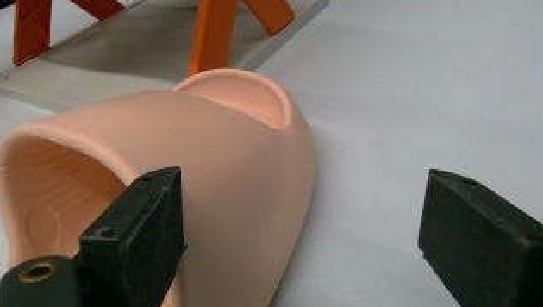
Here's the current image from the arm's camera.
1. Guess how far point (459,168) is from the lens. A rough figure will do. Say it as you would aloud.
Seven inches.
2. How far away from the viewer does point (249,190) sit? A rough figure will do. Say it as you would aloud.
Five inches.
3. How distant is point (305,64) from point (459,168)? A rough figure will do. Say it as you would aloud.
Six inches.
4. Depth comparison between point (237,111) and point (305,64): which is farther?
Point (305,64).
